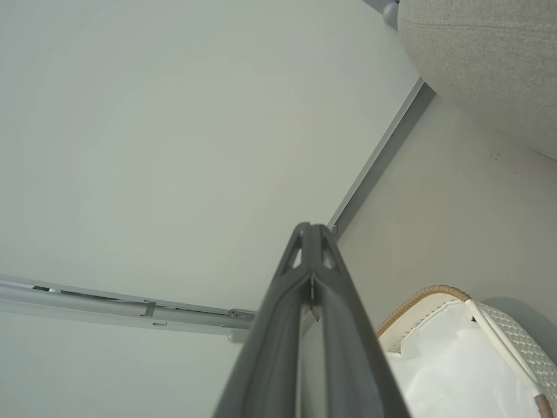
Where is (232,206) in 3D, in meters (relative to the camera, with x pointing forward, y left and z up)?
(0.770, 0.120, 0.006)

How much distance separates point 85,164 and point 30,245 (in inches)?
11.39

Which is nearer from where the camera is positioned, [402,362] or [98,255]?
[402,362]

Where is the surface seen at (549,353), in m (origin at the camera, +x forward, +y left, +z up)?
(0.346, -0.367, -0.197)

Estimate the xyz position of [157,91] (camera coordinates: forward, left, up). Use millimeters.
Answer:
(598, 246, 240)

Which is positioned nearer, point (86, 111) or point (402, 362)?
point (402, 362)

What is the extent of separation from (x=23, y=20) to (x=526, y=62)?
0.724 m

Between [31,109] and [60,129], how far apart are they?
5.6 cm

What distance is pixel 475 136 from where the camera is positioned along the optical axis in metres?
0.544

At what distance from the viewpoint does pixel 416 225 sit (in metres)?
0.626

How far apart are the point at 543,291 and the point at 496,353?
0.377 ft

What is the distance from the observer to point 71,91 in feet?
1.873

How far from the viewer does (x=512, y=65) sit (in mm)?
198

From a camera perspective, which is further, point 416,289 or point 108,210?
point 108,210

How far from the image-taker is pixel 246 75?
59.8cm

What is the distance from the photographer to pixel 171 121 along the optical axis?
63.4 centimetres

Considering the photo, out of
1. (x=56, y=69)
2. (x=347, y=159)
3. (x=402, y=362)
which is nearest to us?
(x=402, y=362)

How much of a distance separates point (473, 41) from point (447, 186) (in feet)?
1.346

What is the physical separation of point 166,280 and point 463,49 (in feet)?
2.938

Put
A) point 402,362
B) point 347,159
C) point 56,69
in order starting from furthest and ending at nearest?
point 347,159 > point 56,69 > point 402,362

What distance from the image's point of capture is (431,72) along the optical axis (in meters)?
0.332

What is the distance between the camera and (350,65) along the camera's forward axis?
0.605 metres

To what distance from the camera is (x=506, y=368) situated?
1.133ft
